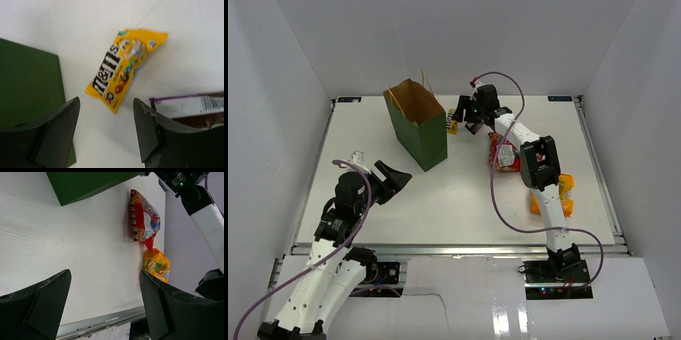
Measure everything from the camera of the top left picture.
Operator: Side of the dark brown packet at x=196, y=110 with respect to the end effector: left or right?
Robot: Hmm, right.
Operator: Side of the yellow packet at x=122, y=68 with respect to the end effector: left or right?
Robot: Hmm, right.
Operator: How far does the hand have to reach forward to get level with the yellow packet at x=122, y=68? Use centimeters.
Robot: Looks like 4.8 cm.
